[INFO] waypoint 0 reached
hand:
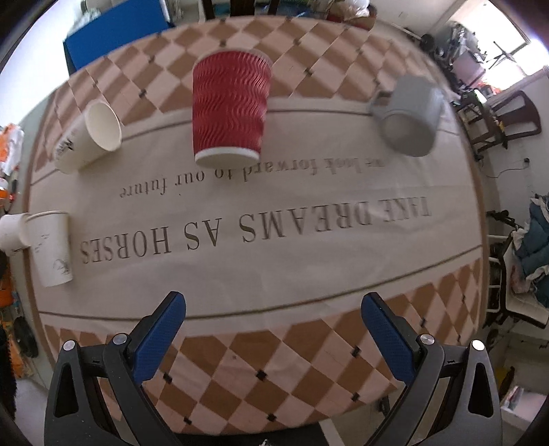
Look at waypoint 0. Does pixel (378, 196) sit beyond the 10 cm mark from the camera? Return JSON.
{"result": true}
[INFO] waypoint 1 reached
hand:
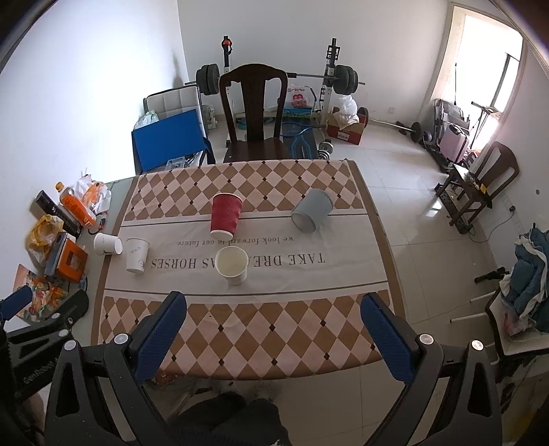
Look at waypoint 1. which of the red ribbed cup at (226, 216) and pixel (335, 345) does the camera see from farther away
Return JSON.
{"result": "red ribbed cup at (226, 216)"}
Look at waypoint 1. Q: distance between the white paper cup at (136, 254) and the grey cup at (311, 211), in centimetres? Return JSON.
{"result_cm": 49.0}
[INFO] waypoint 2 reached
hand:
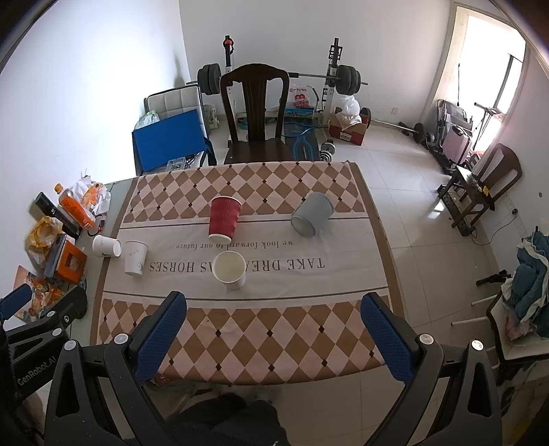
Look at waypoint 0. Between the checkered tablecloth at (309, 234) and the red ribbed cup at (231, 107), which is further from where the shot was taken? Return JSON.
{"result": "checkered tablecloth"}
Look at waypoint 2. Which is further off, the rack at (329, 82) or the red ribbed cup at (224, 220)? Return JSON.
{"result": "rack"}
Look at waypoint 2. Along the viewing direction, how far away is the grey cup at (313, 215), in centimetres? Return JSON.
{"result_cm": 53.2}
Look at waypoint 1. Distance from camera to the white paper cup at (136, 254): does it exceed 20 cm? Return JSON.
{"result": true}
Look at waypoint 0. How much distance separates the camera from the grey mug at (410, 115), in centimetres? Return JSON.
{"result_cm": 17.6}
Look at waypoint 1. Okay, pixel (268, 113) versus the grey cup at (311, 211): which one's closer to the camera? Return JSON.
{"result": "grey cup at (311, 211)"}
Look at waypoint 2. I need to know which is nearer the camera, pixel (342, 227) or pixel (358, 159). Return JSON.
{"result": "pixel (342, 227)"}
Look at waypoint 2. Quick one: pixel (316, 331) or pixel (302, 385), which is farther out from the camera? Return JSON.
{"result": "pixel (302, 385)"}
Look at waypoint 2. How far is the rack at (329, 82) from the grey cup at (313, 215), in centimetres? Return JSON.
{"result_cm": 188.0}
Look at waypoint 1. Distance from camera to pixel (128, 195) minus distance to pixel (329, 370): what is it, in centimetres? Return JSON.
{"result_cm": 27.7}
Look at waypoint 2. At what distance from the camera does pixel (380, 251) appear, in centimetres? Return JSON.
{"result_cm": 55.9}
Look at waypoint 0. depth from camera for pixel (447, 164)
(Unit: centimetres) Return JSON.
{"result_cm": 26.1}
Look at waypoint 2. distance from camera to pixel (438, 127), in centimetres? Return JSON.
{"result_cm": 189.7}
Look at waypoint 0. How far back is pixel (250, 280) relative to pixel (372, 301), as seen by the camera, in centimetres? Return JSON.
{"result_cm": 11.6}
